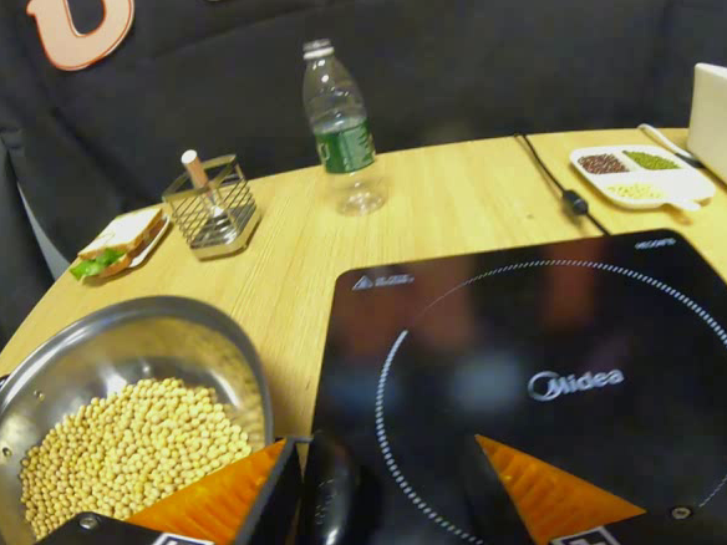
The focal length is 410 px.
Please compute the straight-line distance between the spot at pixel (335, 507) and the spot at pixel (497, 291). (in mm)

Close to 170 mm.

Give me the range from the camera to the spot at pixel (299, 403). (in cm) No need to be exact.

The camera is 26 cm from the spot at pixel (299, 403).

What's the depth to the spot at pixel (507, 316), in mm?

219 mm or so.

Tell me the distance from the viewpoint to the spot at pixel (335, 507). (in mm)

Maybe 126 mm.

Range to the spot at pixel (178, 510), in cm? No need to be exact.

Around 9 cm.

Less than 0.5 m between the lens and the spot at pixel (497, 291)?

yes

